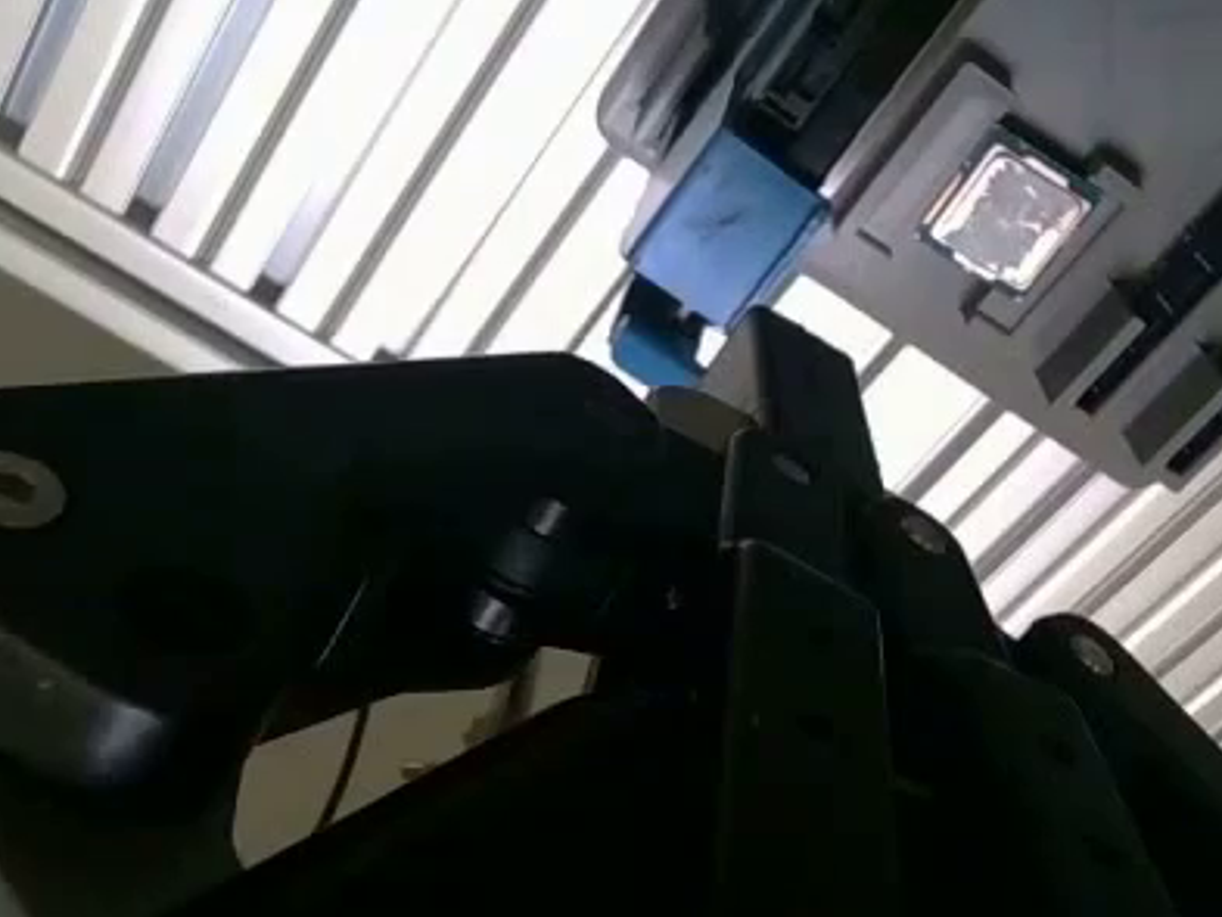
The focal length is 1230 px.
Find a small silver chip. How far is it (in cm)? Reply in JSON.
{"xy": [1005, 216], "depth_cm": 32.7}
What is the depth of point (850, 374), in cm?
15.6
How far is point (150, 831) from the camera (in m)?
0.070
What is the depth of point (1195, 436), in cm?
35.0
